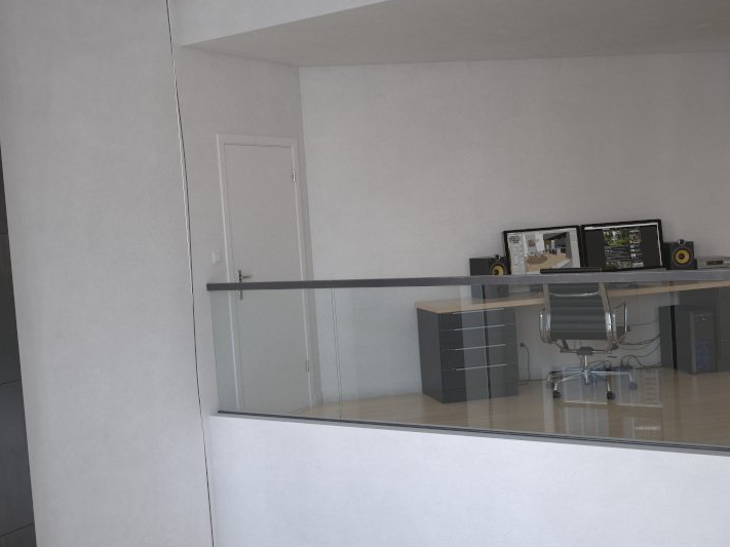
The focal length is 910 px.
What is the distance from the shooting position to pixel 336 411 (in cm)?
576

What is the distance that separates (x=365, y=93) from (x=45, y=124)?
3.00 m

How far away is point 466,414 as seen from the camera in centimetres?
530

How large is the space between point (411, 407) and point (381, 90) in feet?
9.79

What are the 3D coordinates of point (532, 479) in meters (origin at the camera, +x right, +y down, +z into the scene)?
(0.91, 1.13, 5.02)

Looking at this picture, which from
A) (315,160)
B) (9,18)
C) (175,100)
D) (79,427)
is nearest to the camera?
(9,18)

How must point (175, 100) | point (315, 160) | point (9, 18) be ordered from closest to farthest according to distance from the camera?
point (9, 18), point (175, 100), point (315, 160)

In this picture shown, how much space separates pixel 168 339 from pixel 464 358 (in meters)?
1.93

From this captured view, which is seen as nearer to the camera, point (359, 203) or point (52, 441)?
point (52, 441)

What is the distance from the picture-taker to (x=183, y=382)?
5959 millimetres

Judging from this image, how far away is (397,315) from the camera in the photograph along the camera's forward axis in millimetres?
5475

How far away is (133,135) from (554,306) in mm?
2756

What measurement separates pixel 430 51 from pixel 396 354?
266cm

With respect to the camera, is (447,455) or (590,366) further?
(447,455)

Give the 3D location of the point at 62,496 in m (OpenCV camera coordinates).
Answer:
(-1.71, 1.26, 5.07)

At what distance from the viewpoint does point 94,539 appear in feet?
17.3

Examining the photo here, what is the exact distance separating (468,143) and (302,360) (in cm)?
270

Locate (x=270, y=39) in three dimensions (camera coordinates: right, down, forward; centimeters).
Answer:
(-63, -156, 604)

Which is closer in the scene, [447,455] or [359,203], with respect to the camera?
[447,455]

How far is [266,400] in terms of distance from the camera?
6038mm

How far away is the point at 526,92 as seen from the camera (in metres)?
7.71

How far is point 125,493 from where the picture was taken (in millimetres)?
5489

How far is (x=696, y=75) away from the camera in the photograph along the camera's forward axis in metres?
8.10
